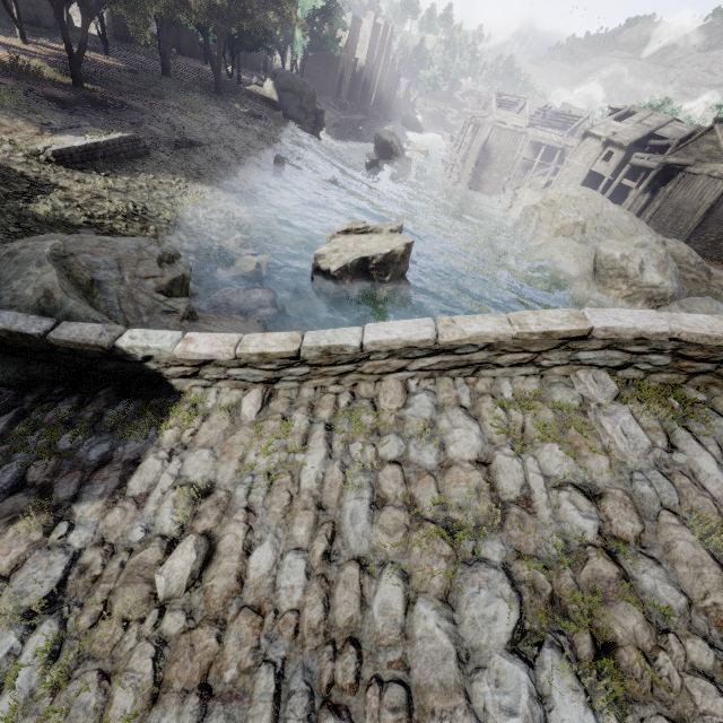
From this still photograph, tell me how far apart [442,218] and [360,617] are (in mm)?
25606

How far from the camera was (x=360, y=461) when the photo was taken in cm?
335

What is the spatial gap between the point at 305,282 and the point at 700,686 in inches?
465

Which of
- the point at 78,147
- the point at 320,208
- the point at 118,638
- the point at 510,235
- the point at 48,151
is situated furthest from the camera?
the point at 510,235

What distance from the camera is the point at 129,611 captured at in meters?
2.63

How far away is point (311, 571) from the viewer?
106 inches

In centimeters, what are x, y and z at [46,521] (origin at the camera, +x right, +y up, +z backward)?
(-271, -138, -312)

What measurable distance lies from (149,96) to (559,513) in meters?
23.9

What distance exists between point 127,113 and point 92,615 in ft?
62.9

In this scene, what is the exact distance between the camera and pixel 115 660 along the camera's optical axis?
2414mm

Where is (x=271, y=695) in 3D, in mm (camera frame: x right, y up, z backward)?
(-541, -2011, -2178)

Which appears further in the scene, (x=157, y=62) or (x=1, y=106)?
(x=157, y=62)

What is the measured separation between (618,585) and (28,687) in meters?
3.87

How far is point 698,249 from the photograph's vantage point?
27094 mm

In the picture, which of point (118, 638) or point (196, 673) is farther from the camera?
point (118, 638)

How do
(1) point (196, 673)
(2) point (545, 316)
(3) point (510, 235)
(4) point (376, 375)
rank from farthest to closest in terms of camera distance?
(3) point (510, 235) > (4) point (376, 375) > (2) point (545, 316) > (1) point (196, 673)

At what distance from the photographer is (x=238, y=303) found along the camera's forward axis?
8.93 metres

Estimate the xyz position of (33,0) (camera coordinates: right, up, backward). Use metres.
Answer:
(-24.38, 26.82, -26.86)

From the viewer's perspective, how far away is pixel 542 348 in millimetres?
3631

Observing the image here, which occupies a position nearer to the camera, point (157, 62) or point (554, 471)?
point (554, 471)

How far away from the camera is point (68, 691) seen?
2295mm

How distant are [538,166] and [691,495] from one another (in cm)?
6178

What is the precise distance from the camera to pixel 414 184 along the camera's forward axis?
31.2 meters
